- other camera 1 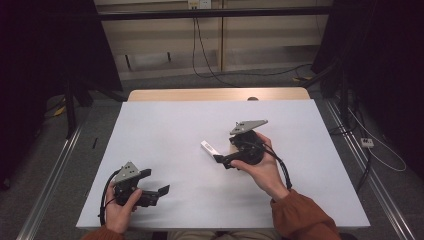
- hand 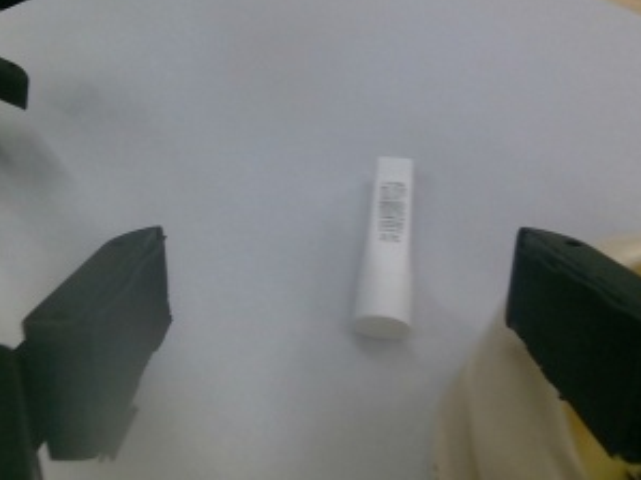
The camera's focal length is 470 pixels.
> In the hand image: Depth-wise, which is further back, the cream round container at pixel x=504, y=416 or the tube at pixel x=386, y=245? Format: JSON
{"result": "tube"}
